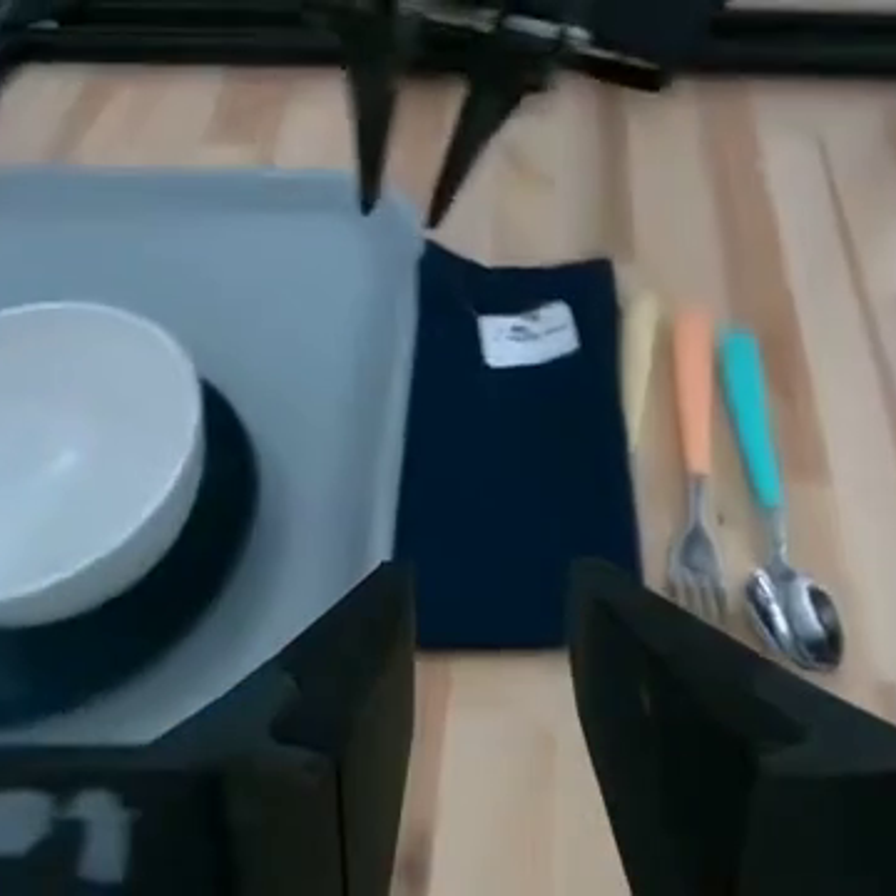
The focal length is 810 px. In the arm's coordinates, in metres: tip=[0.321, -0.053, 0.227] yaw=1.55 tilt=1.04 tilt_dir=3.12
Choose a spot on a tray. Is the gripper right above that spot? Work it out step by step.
Tray: pixel (297, 277)
Spot straight below the gripper: below the image
Gap right in the image ≈ -0.090 m
Gap up in the image ≈ 0.340 m
Image right, in the arm's axes = (cos(yaw), sin(yaw)) = (cos(1.55), sin(1.55)) = (0.021, 1.000)
Image up, in the arm's axes = (-sin(yaw), cos(yaw)) = (-1.000, 0.021)
Move = gap right * image right + gap up * image up = -0.090 * (0.021, 1.000) + 0.340 * (-1.000, 0.021) = (-0.342, -0.083) m
Target = tip + move = (0.321, -0.053) + (-0.342, -0.083) = (-0.021, -0.136) m
Length of the move = sqrt((-0.342)^2 + (-0.083)^2) = 0.352 m
Lined up (within 0.02 m)? 0.352 >= 0.02, so no
